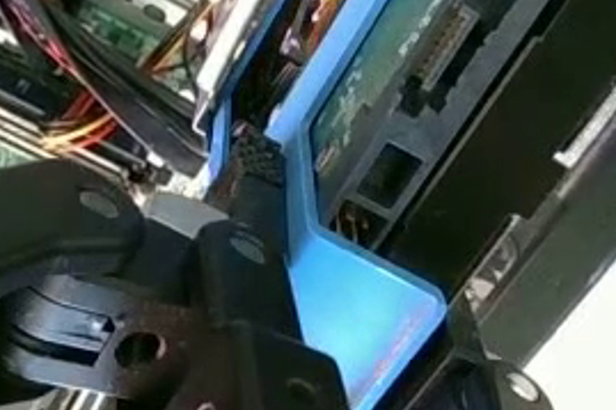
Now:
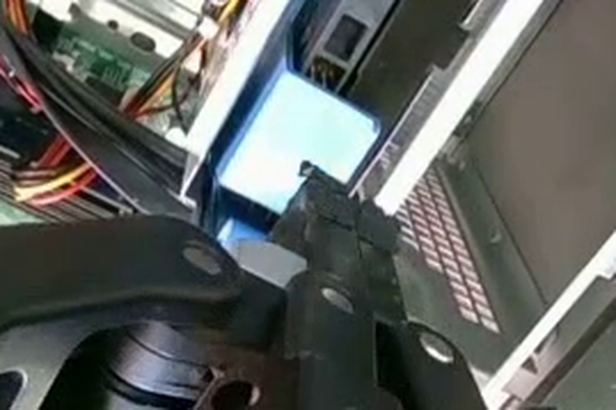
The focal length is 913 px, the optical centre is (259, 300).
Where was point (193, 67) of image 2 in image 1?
[199, 33]
